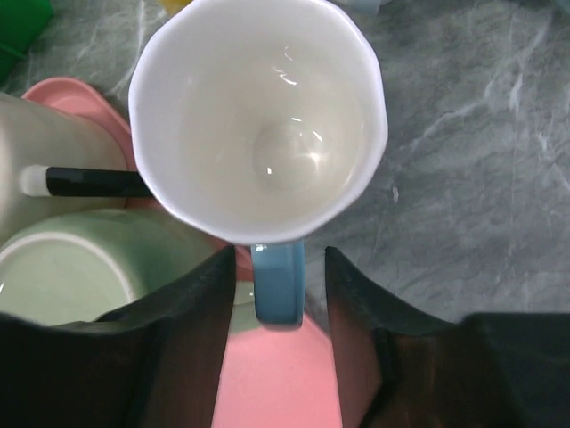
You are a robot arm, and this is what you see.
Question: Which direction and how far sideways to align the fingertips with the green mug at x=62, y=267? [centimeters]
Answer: 8.6 cm left

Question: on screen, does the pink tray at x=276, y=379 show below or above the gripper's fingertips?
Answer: below

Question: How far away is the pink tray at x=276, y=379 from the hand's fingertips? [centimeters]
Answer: roughly 11.3 cm

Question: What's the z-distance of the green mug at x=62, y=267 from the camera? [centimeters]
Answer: roughly 13.9 cm

